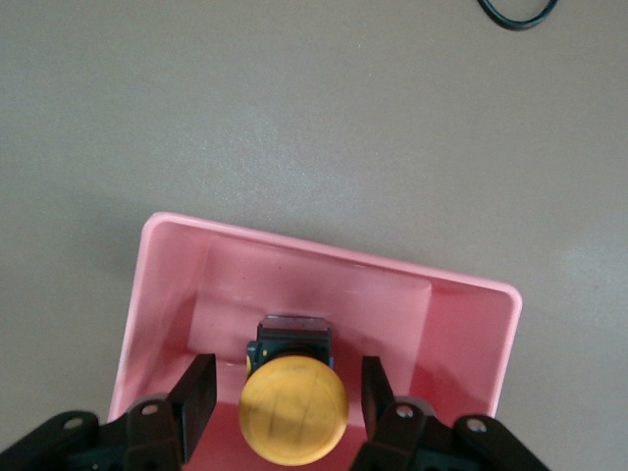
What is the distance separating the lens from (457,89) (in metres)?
0.211

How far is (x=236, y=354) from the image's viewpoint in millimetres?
209

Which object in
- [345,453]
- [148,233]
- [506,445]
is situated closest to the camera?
[506,445]

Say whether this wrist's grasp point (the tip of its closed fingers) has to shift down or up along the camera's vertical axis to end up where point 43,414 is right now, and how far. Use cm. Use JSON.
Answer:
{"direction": "down", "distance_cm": 3.8}

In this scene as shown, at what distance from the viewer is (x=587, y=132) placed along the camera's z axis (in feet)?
0.711

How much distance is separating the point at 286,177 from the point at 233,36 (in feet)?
0.263

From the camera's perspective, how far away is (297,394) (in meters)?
0.129

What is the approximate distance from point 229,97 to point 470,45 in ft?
0.449

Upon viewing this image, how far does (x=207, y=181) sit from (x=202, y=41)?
0.074m

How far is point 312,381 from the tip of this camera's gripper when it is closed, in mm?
36

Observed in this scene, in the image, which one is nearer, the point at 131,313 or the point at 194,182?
the point at 131,313

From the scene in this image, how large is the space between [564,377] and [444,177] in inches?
5.52

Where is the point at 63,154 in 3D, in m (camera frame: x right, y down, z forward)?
(-0.135, -0.044, 0.200)

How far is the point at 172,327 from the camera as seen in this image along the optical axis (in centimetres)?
17.5

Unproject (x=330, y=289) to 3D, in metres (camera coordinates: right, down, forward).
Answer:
(0.008, 0.029, 0.211)

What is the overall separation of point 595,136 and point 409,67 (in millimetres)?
116

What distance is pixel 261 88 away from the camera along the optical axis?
0.205m

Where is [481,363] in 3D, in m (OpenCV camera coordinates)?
(0.071, 0.055, 0.163)

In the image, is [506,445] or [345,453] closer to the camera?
[506,445]

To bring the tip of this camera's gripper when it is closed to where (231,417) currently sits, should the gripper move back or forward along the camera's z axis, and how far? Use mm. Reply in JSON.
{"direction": "forward", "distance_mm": 35}

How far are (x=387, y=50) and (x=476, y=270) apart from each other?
0.133 m

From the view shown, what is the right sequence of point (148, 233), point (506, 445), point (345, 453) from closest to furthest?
point (506, 445), point (148, 233), point (345, 453)

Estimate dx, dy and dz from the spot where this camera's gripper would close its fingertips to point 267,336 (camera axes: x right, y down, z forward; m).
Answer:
(-0.012, -0.015, 0.009)

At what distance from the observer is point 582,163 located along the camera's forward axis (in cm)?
21.7

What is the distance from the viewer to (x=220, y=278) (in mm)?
207

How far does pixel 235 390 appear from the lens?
0.210m

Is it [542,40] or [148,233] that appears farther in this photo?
[542,40]
